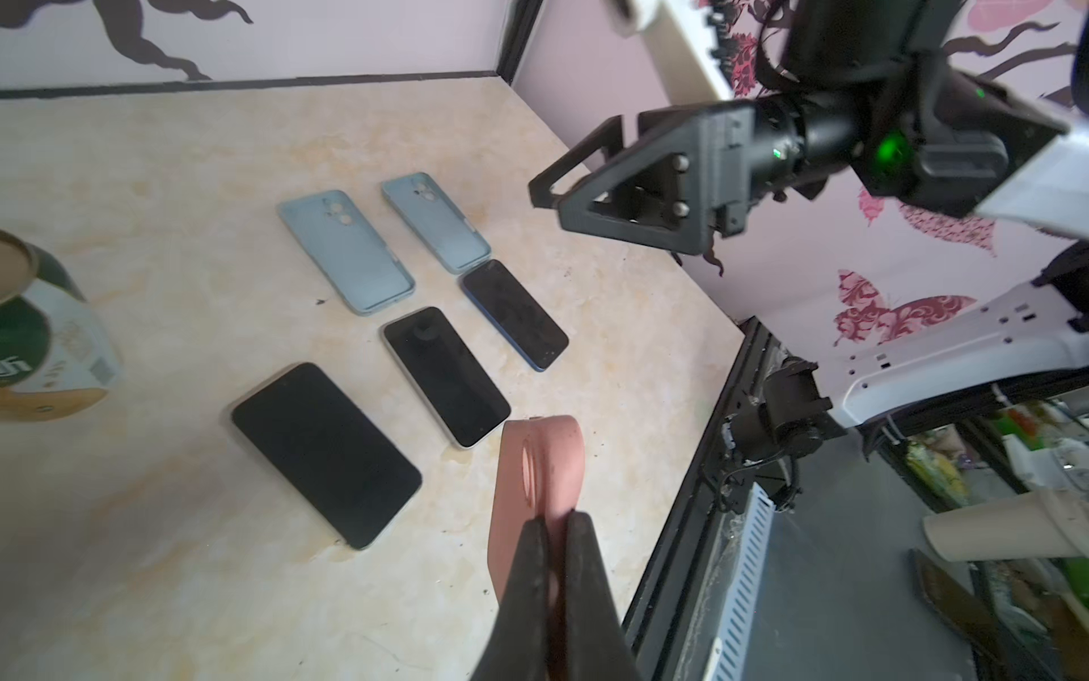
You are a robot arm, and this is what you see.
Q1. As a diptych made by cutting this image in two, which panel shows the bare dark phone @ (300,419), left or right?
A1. left

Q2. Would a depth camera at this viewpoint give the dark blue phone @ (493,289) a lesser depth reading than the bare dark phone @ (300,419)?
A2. no

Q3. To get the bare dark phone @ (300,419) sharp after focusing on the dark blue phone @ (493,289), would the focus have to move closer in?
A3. yes

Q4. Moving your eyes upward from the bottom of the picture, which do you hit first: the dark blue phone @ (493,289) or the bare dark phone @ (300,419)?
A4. the bare dark phone

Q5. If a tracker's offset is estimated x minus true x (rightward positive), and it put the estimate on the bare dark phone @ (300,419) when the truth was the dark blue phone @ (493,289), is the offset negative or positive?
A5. negative

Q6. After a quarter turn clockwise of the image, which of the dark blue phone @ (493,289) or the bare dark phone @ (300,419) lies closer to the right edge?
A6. the dark blue phone

